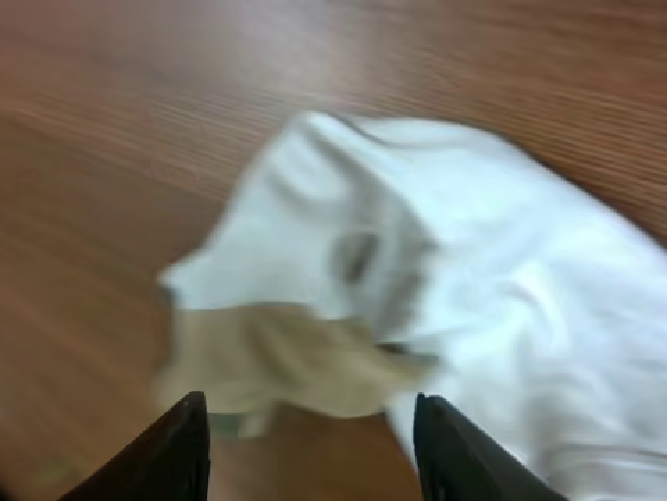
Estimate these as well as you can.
### Say how much deeper the spot at pixel 63,414 sits than the spot at pixel 38,59. In cm, please.
Approx. 6.3 cm

### Say which is more distant from the camera: the spot at pixel 71,437 or the spot at pixel 495,167.
The spot at pixel 71,437

### Please tell me the depth of the spot at pixel 77,401 as seen from the camera. In cm, please.
Approx. 33.1 cm

### Say whether the spot at pixel 52,230 sits closer to the lens than the spot at pixel 637,137 does.
No

